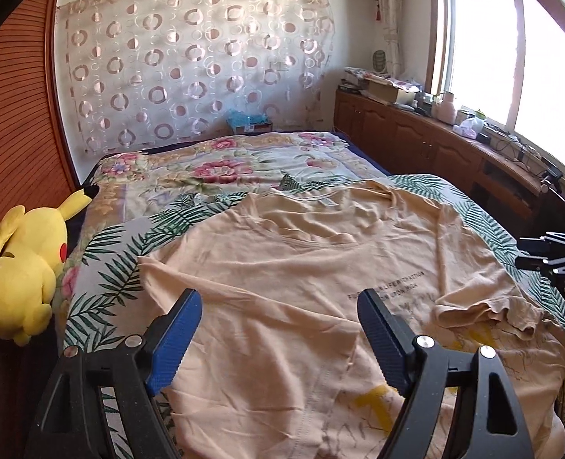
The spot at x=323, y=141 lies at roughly 1.3 m from the camera.
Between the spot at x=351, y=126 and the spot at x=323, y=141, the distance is 0.8 m.
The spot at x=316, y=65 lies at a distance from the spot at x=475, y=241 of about 2.0 m.
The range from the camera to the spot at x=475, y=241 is 0.3 m.
